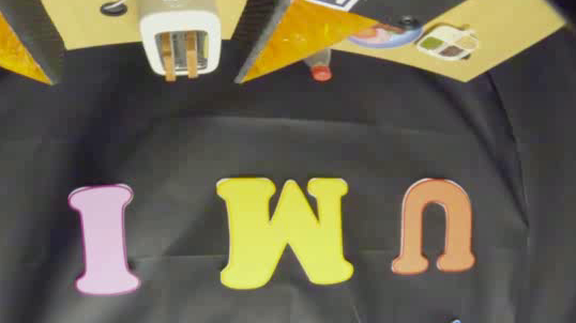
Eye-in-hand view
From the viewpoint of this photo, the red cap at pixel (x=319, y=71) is 59 centimeters away.
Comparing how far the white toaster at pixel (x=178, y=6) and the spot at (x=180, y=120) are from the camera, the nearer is the white toaster at pixel (x=178, y=6).
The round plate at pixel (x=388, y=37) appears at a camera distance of 77 centimeters.
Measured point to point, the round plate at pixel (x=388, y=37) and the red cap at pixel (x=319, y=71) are 33 centimeters apart.
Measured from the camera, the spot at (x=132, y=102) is 81 centimeters away.
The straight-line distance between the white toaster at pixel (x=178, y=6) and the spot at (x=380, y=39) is 52 centimeters.
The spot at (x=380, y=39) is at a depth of 78 centimeters.
